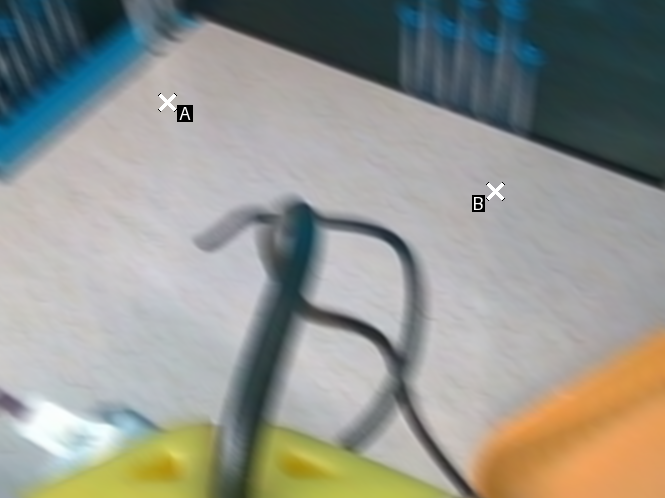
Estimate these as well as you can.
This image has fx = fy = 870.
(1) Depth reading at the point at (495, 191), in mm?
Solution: 738
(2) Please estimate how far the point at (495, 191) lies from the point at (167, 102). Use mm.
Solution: 326
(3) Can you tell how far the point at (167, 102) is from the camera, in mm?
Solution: 837
